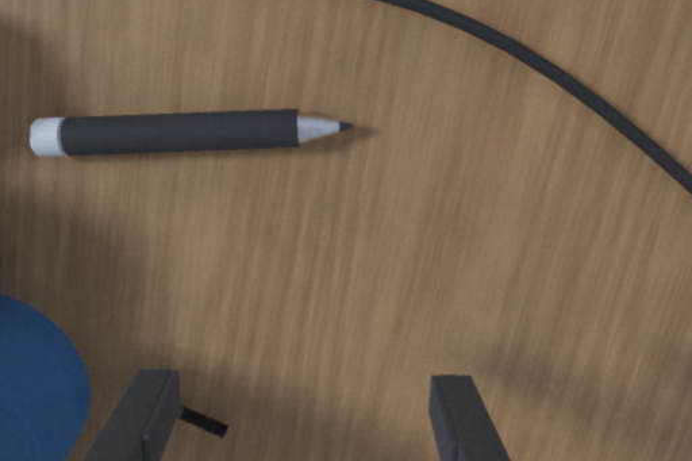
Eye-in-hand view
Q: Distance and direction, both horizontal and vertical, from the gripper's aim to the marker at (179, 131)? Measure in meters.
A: 0.038m to the left, 0.054m up
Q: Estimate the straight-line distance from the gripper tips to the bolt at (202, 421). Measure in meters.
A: Approximately 0.087m
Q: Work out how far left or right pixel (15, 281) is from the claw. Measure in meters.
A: 0.100m to the left
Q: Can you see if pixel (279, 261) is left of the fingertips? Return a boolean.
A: True
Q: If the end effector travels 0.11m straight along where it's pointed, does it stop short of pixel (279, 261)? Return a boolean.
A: False
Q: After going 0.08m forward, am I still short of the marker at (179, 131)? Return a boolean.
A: False
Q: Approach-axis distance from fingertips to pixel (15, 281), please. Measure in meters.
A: Approximately 0.063m
